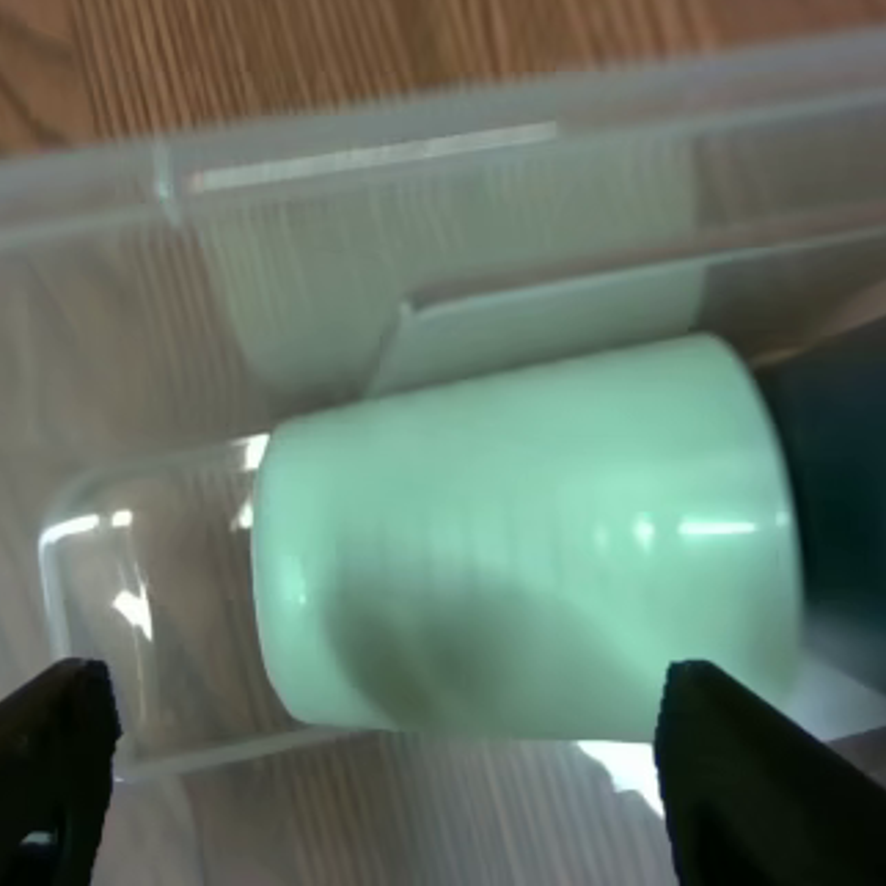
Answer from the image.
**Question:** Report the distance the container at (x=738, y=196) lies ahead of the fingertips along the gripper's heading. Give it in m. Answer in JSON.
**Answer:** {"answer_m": 0.037}

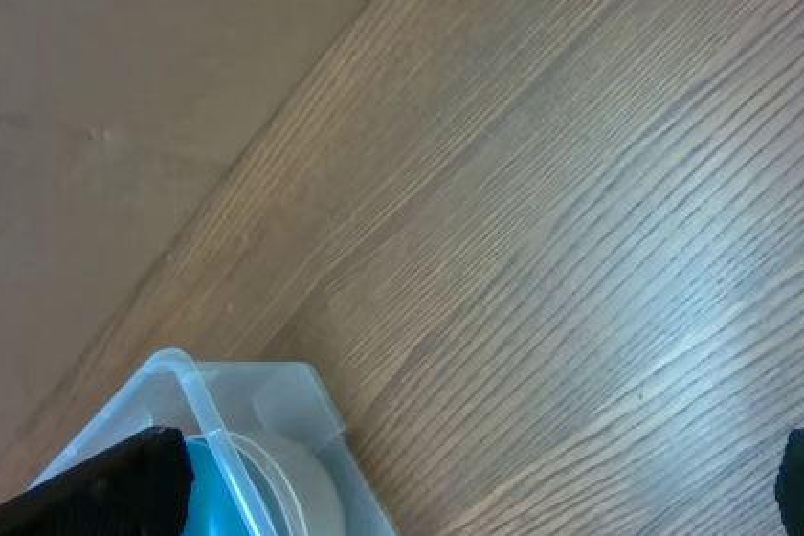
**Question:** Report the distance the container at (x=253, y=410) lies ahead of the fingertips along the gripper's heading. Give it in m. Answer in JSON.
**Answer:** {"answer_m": 0.306}

